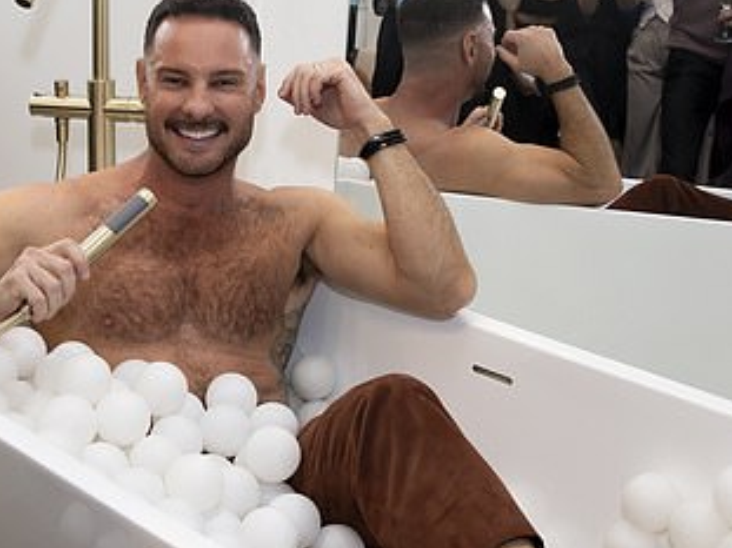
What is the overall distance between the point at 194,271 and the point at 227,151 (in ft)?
0.58

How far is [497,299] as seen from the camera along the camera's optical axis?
2.62 meters

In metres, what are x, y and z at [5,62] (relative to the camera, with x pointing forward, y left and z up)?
(3.00, 0.72, 0.42)

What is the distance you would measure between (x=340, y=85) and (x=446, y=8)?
0.46 metres

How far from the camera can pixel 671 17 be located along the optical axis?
238cm

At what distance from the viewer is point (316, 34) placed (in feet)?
8.45

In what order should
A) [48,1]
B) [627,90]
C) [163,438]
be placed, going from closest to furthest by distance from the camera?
1. [163,438]
2. [627,90]
3. [48,1]

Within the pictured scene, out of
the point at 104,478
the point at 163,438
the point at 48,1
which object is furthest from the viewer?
the point at 48,1

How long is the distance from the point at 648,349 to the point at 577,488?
2.09 ft

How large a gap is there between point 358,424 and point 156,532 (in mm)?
392

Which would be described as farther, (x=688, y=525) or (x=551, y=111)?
(x=551, y=111)

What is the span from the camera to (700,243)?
8.08 ft

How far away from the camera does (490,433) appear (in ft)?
6.72

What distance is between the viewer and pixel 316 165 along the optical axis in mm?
2632

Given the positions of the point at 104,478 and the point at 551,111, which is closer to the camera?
the point at 104,478

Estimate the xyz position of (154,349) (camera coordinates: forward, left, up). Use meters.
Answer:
(2.07, 0.29, -0.10)

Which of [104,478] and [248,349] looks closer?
[104,478]

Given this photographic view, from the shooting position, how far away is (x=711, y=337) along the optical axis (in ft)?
8.12

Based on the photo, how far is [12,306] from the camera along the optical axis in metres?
1.81

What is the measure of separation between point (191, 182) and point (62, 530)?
0.65m

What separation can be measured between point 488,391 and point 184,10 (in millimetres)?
659

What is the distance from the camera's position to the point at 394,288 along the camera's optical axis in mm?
2085

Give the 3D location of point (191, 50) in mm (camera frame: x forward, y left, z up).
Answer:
(1997, 231, 297)
